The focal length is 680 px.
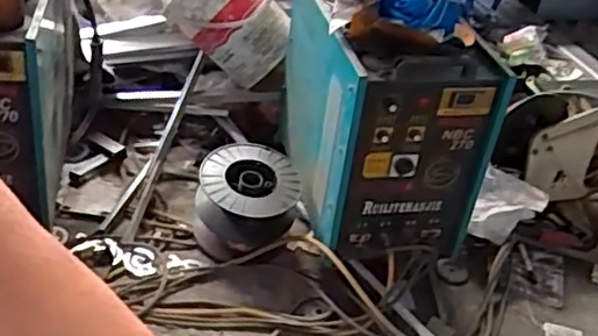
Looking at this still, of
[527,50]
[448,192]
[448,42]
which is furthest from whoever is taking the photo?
[527,50]

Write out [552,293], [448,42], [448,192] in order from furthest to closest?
[552,293] > [448,192] > [448,42]

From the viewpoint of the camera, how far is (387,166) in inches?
60.31

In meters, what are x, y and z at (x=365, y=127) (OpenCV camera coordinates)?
(0.141, -0.088, 1.459)

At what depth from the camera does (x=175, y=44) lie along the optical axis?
2104 millimetres

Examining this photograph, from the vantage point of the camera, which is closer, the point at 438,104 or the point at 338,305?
the point at 438,104

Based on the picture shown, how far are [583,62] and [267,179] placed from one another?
1611 mm

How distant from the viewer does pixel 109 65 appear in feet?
6.745

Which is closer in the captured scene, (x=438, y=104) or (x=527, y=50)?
(x=438, y=104)

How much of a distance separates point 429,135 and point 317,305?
0.486 m

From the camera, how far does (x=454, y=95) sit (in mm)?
1449

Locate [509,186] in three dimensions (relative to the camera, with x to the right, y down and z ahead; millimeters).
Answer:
(549, 47, 1802)

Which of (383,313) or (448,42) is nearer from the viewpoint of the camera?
(448,42)

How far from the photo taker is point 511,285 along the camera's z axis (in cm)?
178.5

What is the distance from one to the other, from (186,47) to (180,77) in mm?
129

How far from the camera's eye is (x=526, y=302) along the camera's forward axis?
175.5 centimetres

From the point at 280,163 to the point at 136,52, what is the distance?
2.274 ft

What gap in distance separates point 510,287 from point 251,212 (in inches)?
27.53

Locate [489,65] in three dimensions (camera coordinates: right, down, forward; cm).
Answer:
(40.4, -21.8, 144.3)

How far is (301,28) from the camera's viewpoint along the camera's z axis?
5.948 feet

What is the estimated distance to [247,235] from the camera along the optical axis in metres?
1.682

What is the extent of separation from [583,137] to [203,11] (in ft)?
3.613

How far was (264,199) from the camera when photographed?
165.1 cm
